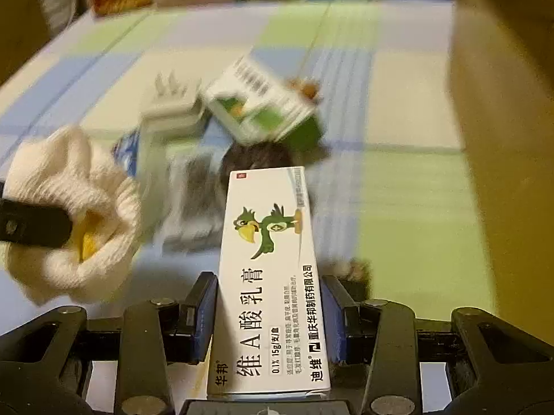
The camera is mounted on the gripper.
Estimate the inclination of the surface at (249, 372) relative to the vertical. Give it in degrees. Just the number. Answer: 85
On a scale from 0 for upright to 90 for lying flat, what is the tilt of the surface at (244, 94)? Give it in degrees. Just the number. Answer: 70
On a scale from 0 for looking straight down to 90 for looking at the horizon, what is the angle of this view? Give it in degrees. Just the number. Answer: 43
